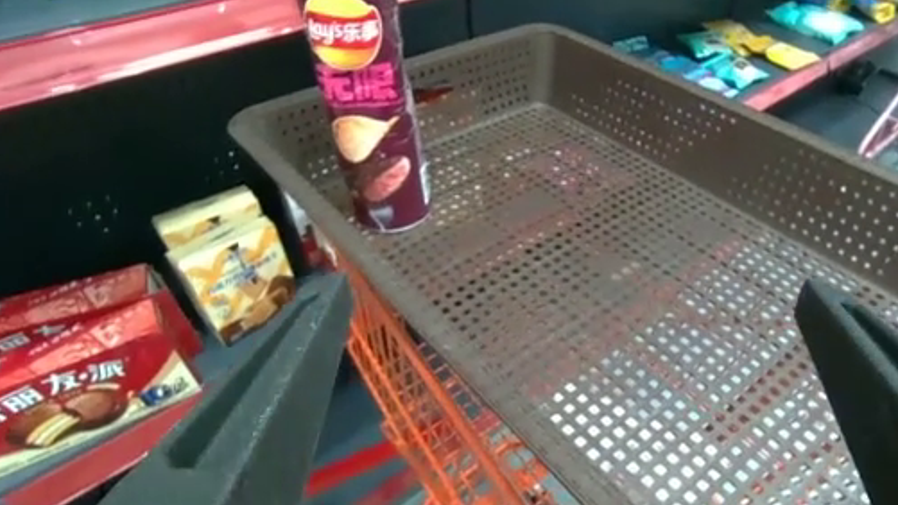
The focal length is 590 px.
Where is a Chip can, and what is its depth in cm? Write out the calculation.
Location: (368, 113)
Opposite edges: (329, 113), (413, 100)
Size in the image = √((413 - 329)² + (113 - 100)²) = 85 px
True size ≈ 5.9 cm
Depth = focal length × true size / size in the image = 590 × 5.9 / 85 = 41.0 cm
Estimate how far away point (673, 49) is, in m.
1.278
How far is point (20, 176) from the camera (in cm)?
67.8
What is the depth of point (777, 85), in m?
1.206
